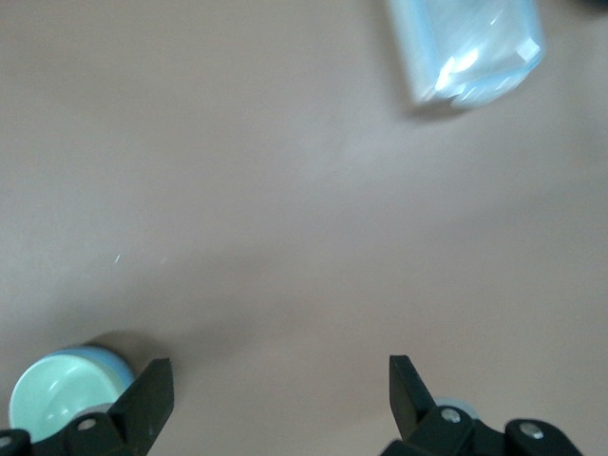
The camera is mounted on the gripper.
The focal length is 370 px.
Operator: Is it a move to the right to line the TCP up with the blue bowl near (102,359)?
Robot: no
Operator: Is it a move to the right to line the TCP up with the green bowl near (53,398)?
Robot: no
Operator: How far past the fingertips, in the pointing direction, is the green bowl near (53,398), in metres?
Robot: Approx. 0.243 m.
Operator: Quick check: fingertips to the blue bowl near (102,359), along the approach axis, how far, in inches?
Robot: It's 10.0 in.
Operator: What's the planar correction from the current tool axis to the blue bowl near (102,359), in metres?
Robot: Go 0.226 m left and 0.123 m down.
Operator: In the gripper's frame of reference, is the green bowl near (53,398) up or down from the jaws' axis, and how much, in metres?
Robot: It's 0.165 m down.
